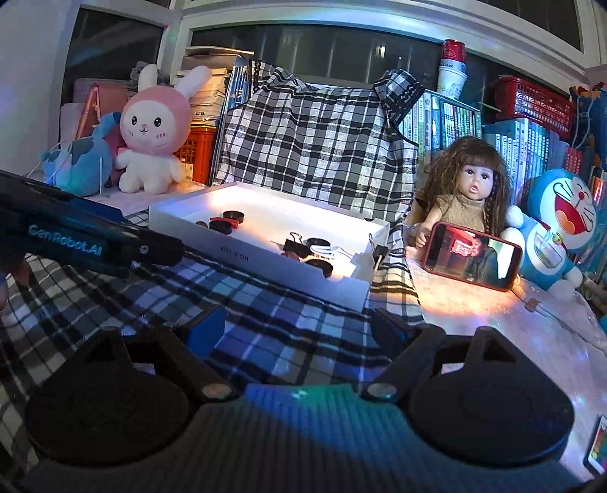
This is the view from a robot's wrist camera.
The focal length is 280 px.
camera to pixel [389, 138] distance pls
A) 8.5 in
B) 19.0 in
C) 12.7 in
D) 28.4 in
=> B
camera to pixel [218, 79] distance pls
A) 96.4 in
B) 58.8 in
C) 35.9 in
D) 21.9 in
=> D
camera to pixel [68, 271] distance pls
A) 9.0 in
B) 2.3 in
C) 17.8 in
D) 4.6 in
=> A
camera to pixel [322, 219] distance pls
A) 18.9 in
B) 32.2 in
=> A
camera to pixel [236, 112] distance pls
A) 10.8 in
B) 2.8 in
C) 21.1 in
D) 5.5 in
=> C
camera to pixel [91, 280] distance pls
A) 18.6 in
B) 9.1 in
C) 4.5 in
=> B
